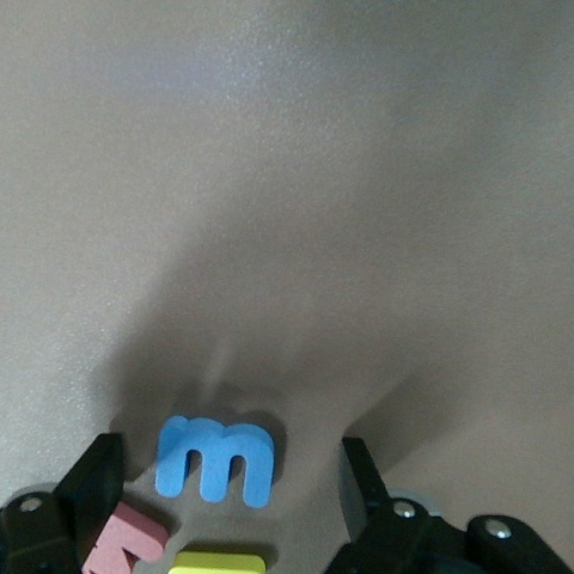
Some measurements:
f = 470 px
Aligning the TCP with the red letter at pixel (127, 538) requires a shift to the left.
